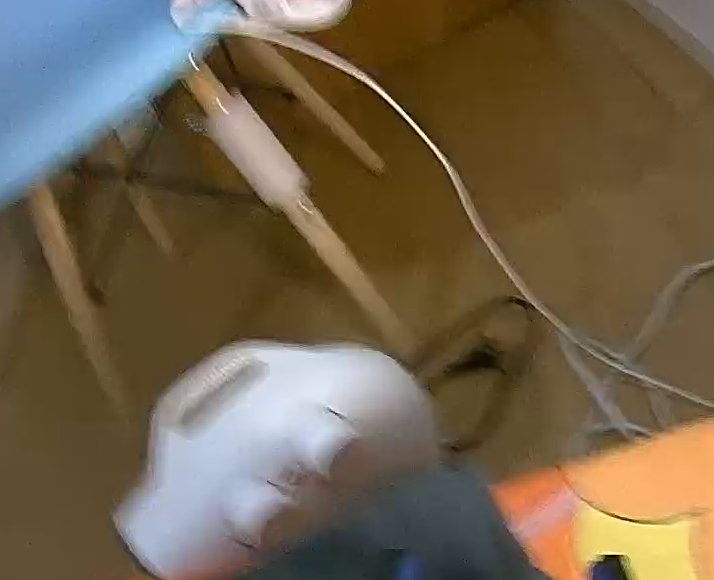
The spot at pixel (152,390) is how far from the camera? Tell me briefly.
About 31.4in.

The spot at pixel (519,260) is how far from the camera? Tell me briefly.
About 26.8in.

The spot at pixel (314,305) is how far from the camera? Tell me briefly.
About 30.5in.

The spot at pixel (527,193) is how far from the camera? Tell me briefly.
About 29.6in.

